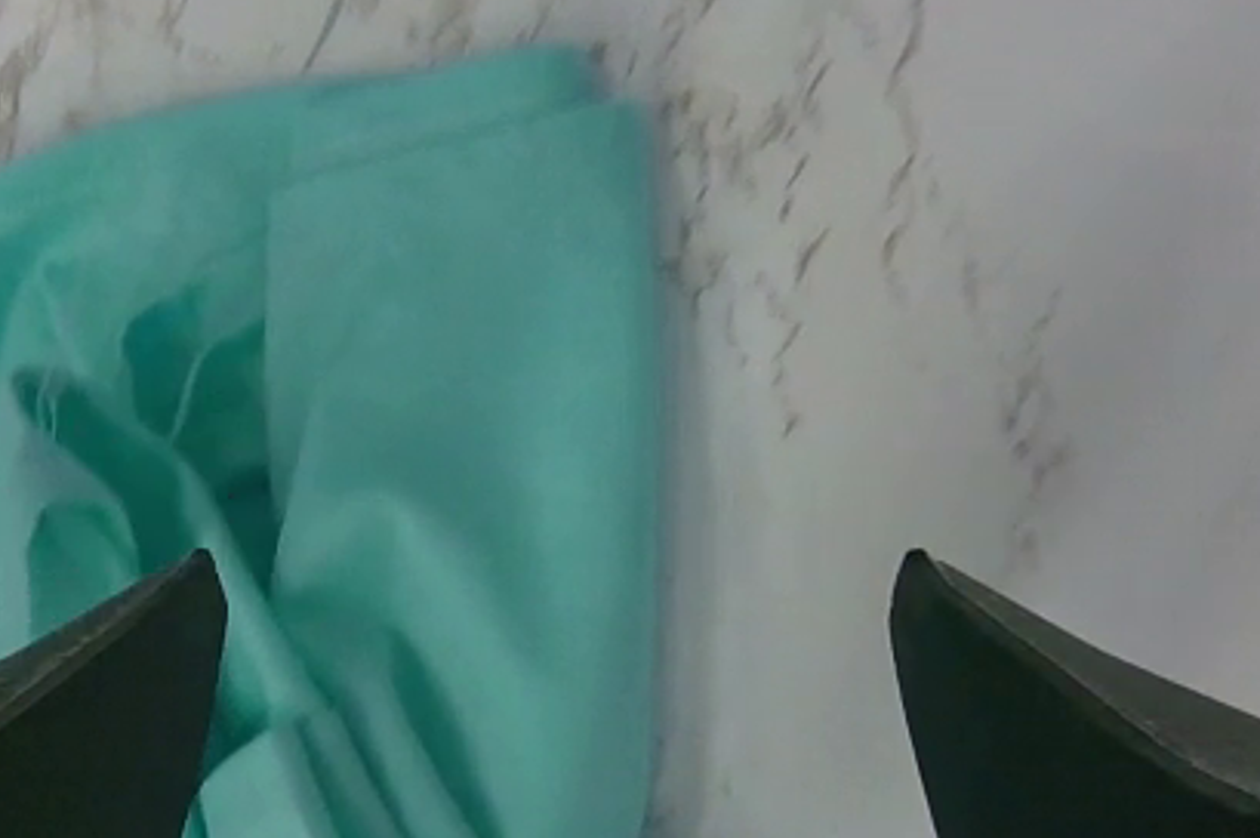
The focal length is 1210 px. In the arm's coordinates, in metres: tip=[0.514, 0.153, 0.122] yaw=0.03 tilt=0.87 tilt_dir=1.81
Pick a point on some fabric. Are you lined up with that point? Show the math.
Fabric: pixel (321, 331)
Where the gripper would land if lowered straight down: (667, 524)
Offset right in the picture ≈ -0.070 m
Offset up in the picture ≈ 0.039 m
Picture right, in the arm's axes = (cos(yaw), sin(yaw)) = (cos(0.03), sin(0.03)) = (1.000, 0.030)
Picture up, in the arm's axes = (-sin(yaw), cos(yaw)) = (-0.030, 1.000)
Move = offset right × picture right + offset up × picture up = -0.070 × (1.000, 0.030) + 0.039 × (-0.030, 1.000) = (-0.071, 0.037) m
New position = tip + move = (0.514, 0.153) + (-0.071, 0.037) = (0.443, 0.190) m
Length of the move = √((-0.071)² + 0.037²) = 0.080 m
Lined up (within 0.02 m)? 0.080 ≥ 0.02, so no
